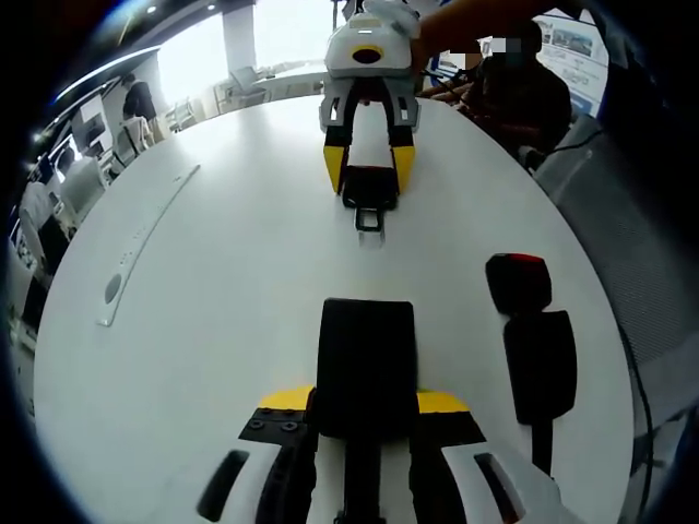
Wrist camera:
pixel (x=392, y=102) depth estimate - 17.8 cm.
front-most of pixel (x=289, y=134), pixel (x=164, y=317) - Pixel (x=164, y=317).
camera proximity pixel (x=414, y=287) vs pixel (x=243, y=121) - Pixel (x=414, y=287).
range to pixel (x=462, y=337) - 14.5 cm.
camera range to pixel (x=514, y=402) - 11.3 cm.
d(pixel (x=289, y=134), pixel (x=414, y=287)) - 33.9 cm.
